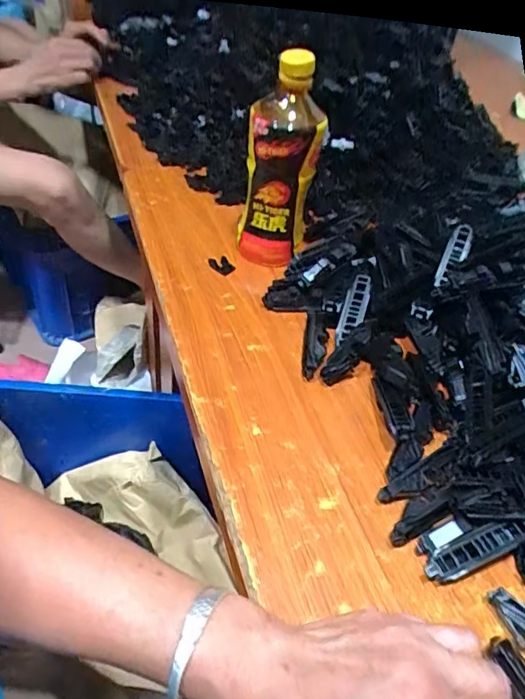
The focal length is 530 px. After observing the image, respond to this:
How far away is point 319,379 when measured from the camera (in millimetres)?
456

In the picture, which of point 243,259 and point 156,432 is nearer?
point 243,259

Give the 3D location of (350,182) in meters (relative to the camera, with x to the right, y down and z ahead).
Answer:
(0.109, -0.208, 0.656)

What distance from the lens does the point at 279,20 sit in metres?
0.674

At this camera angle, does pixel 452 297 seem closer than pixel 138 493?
Yes

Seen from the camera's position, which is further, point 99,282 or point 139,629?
point 99,282

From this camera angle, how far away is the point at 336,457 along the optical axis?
0.405m

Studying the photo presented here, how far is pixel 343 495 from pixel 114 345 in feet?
2.444

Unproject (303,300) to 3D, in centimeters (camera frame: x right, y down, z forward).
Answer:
(4.0, -4.8, 51.5)

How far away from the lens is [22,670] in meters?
0.384

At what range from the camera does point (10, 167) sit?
86.5cm

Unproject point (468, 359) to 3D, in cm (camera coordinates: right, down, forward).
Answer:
(17.7, 0.9, 45.3)

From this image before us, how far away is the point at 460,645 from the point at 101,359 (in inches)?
35.04

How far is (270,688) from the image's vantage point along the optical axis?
24.3cm

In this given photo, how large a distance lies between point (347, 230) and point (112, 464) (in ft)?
1.763

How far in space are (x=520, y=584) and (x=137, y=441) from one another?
0.655 m

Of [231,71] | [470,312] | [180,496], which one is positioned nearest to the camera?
[470,312]

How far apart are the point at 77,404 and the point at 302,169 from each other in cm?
52.3

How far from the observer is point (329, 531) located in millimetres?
363

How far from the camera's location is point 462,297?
474 mm

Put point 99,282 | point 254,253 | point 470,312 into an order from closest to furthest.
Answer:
point 470,312 < point 254,253 < point 99,282

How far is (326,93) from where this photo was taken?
25.53 inches

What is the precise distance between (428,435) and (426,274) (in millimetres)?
166
